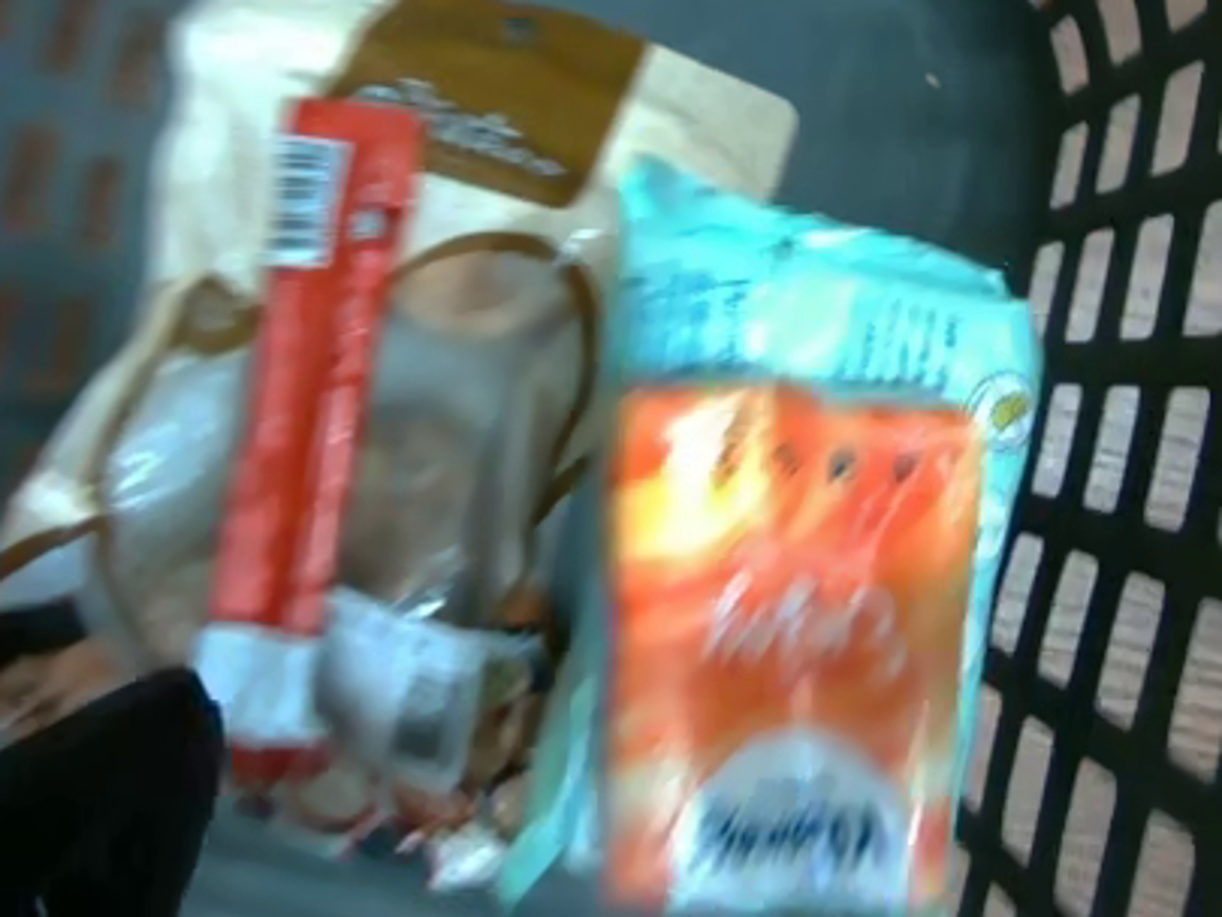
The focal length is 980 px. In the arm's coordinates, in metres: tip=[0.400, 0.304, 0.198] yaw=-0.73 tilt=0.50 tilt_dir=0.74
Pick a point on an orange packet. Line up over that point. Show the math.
Orange packet: pixel (792, 523)
Spot straight below the gripper: (695, 630)
Gap right in the image ≈ 0.013 m
Gap up in the image ≈ 0.016 m
Image right, in the arm's axes = (cos(yaw), sin(yaw)) = (cos(-0.73), sin(-0.73)) = (0.745, -0.667)
Image up, in the arm's axes = (-sin(yaw), cos(yaw)) = (0.667, 0.745)
Move = gap right * image right + gap up * image up = 0.013 * (0.745, -0.667) + 0.016 * (0.667, 0.745) = (0.020, 0.003) m
Target = tip + move = (0.400, 0.304) + (0.020, 0.003) = (0.420, 0.307) m
Length of the move = sqrt(0.020^2 + 0.003^2) = 0.02022 m
Lined up to begin with (within 0.02 m)? 0.02022 >= 0.02, so no
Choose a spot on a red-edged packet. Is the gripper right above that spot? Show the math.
Red-edged packet: pixel (348, 146)
Spot straight below the gripper: (695, 630)
Gap right in the image ≈ -0.083 m
Gap up in the image ≈ 0.096 m
Image right, in the arm's axes = (cos(yaw), sin(yaw)) = (cos(-0.73), sin(-0.73)) = (0.745, -0.667)
Image up, in the arm's axes = (-sin(yaw), cos(yaw)) = (0.667, 0.745)
Move = gap right * image right + gap up * image up = -0.083 * (0.745, -0.667) + 0.096 * (0.667, 0.745) = (0.002, 0.127) m
Target = tip + move = (0.400, 0.304) + (0.002, 0.127) = (0.402, 0.431) m
Length of the move = sqrt(0.002^2 + 0.127^2) = 0.127 m
Lined up (within 0.02 m)? 0.127 >= 0.02, so no
